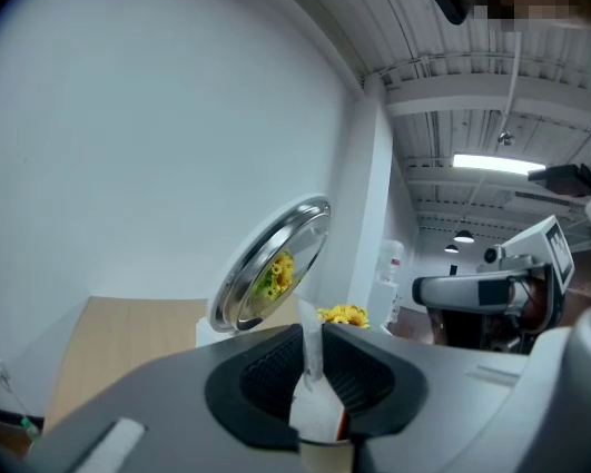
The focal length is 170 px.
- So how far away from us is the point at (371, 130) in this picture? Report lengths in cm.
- 116.5 centimeters.
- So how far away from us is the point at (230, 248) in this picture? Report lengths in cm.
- 74.9 centimeters.
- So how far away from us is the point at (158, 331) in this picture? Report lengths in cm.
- 37.4 centimeters.
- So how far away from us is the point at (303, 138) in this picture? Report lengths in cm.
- 94.3 centimeters.
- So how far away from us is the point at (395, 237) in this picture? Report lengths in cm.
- 272.9 centimeters.
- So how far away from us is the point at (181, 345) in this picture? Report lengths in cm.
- 36.4 centimeters.
